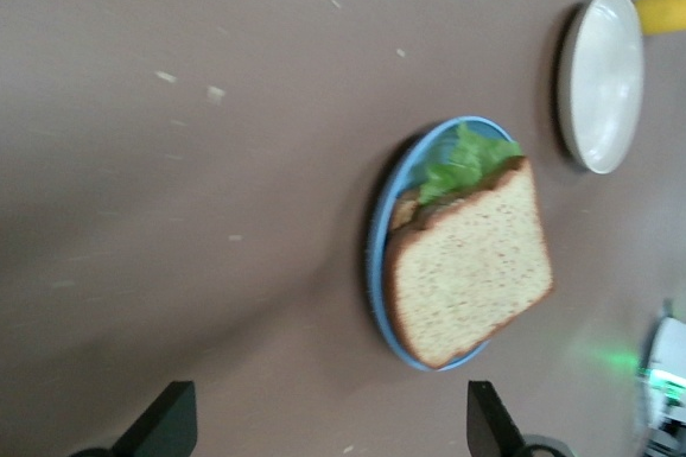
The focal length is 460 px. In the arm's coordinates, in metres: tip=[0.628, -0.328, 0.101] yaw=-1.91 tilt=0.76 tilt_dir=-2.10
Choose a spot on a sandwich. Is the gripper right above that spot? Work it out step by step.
Sandwich: pixel (470, 270)
Where the gripper would land: (197, 301)
Offset right in the image ≈ 0.175 m
Offset up in the image ≈ -0.014 m (measured in the arm's xy plane; from this camera angle, the point appears above the landing spot)
Image right, in the arm's axes = (cos(yaw), sin(yaw)) = (cos(-1.91), sin(-1.91)) = (-0.333, -0.943)
Image up, in the arm's axes = (-sin(yaw), cos(yaw)) = (0.943, -0.333)
Move = offset right × image right + offset up × image up = 0.175 × (-0.333, -0.943) + (-0.014) × (0.943, -0.333) = (-0.071, -0.160) m
New position = tip + move = (0.628, -0.328) + (-0.071, -0.160) = (0.557, -0.488) m
Distance to move = √((-0.071)² + (-0.160)²) = 0.175 m
Lined up (within 0.02 m)? 0.175 ≥ 0.02, so no
